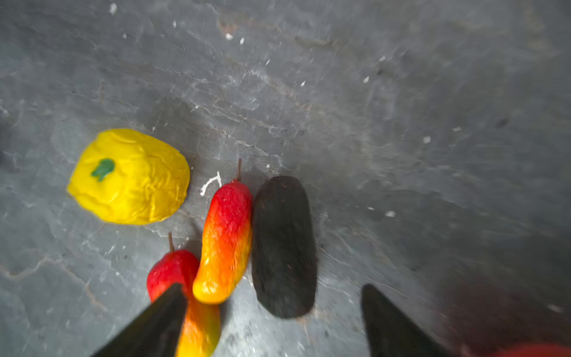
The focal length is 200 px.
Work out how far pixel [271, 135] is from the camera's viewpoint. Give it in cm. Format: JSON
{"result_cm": 18.2}
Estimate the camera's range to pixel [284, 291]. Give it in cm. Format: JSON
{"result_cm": 13.4}
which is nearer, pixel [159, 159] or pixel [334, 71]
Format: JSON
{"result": "pixel [159, 159]"}
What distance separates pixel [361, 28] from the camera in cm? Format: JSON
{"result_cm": 18.4}
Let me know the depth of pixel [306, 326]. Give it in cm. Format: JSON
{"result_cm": 16.6}
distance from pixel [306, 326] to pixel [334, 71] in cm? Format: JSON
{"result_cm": 20.9}
